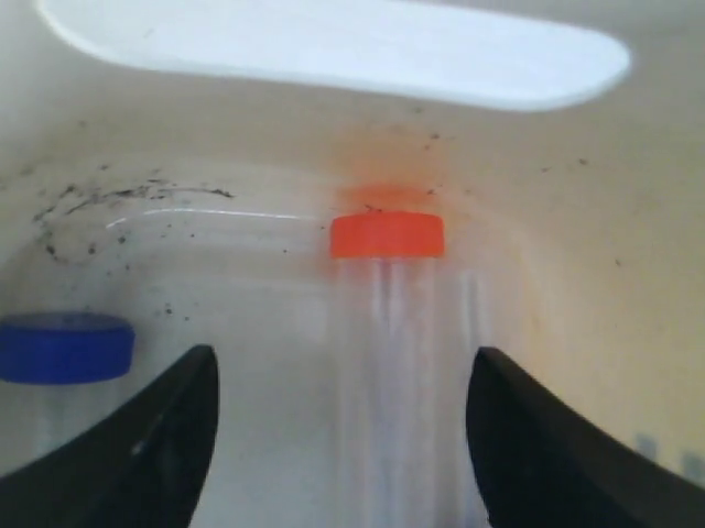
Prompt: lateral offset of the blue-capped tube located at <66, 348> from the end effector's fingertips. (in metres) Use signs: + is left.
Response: +0.067

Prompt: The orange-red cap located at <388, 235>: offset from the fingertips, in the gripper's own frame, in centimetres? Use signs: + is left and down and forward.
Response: -1.1, -2.3, +3.4

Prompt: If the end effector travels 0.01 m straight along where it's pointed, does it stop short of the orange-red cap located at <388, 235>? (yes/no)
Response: yes

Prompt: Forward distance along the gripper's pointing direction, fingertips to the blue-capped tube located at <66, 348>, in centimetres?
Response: 1.3

